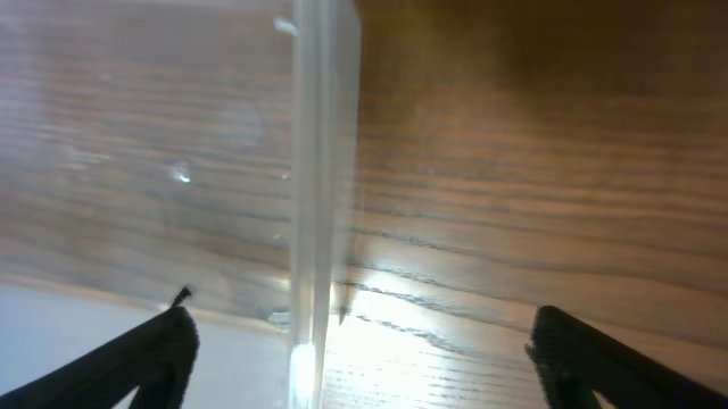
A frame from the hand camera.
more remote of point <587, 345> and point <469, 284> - Point <469, 284>.
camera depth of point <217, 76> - 7 in.
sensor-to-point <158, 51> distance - 7 in.
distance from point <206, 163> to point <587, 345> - 7 in.
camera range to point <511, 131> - 6 in.
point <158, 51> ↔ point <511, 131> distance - 6 in.
